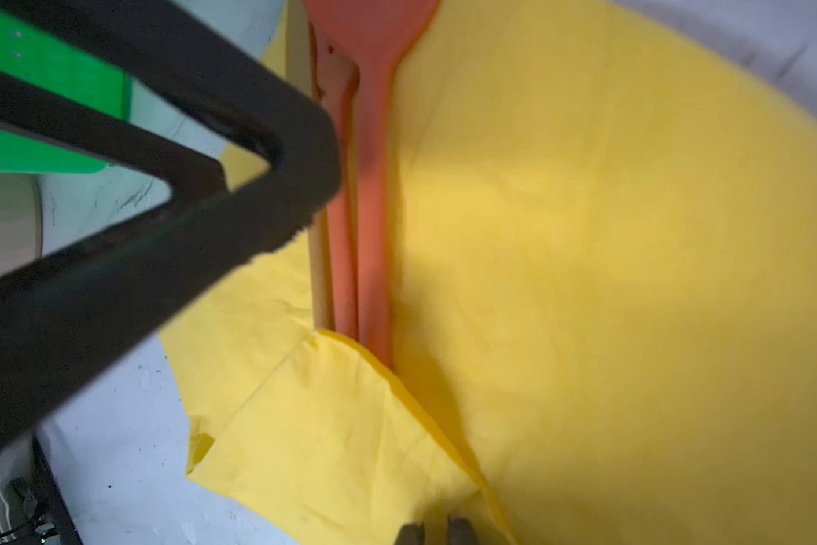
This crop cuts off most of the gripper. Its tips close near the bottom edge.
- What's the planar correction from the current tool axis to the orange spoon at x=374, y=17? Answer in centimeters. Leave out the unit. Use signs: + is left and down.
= (+1.2, -10.7)
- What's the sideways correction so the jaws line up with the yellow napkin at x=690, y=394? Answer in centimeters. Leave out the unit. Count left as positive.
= -4.4
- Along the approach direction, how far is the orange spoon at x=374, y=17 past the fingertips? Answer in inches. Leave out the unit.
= 2.2
